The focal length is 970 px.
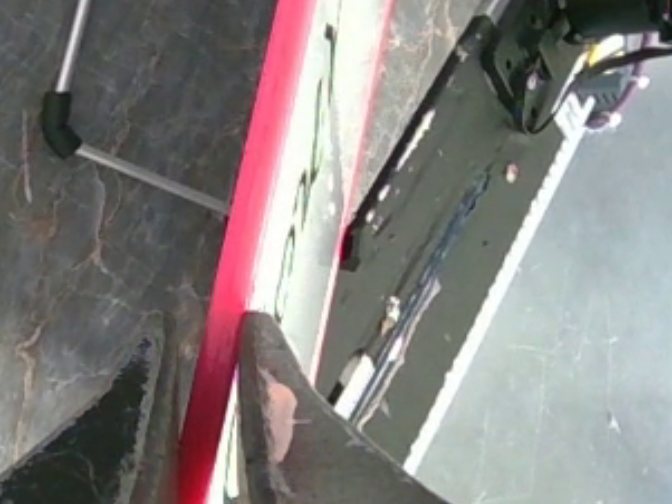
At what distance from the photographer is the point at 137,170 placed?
0.393 metres

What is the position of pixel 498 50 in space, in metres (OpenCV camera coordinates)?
(0.093, -0.118, 0.574)

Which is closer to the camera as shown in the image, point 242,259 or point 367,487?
point 367,487

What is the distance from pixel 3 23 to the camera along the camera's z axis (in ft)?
1.122

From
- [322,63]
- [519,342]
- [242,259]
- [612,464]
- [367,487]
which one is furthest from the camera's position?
[612,464]

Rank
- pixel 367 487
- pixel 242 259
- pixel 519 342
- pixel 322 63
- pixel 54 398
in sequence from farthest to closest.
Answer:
pixel 519 342, pixel 54 398, pixel 322 63, pixel 242 259, pixel 367 487

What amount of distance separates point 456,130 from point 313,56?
404 millimetres

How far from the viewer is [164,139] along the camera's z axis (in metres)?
0.402

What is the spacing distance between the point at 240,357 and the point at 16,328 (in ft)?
0.851

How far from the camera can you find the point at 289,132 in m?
0.153

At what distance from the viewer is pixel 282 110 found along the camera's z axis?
15.1 cm

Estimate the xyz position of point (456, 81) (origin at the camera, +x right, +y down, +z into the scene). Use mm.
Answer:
(67, -97, 557)

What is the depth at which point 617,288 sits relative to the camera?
717mm

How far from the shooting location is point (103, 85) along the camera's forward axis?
0.378 metres

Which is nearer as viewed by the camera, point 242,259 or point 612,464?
point 242,259

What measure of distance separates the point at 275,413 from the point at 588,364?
619mm

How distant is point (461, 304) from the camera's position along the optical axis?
57.1 centimetres

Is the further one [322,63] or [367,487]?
[322,63]

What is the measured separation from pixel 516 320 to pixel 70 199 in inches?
13.19

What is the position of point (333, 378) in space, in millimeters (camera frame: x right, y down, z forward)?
(-3, 63, 495)

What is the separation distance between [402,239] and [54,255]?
217 mm

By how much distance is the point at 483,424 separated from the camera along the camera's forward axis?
0.600 m

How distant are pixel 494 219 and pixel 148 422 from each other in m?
0.507
